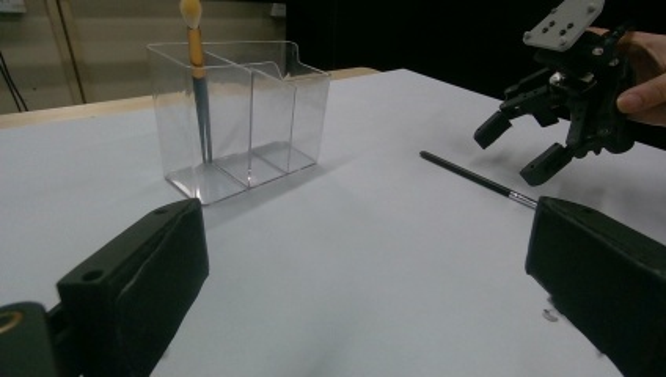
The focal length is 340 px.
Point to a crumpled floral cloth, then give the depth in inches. no crumpled floral cloth visible
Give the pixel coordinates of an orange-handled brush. 195,69
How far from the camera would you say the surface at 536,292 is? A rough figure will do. 9 inches
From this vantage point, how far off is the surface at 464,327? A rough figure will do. 8 inches
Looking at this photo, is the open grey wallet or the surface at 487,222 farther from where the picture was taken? not in frame
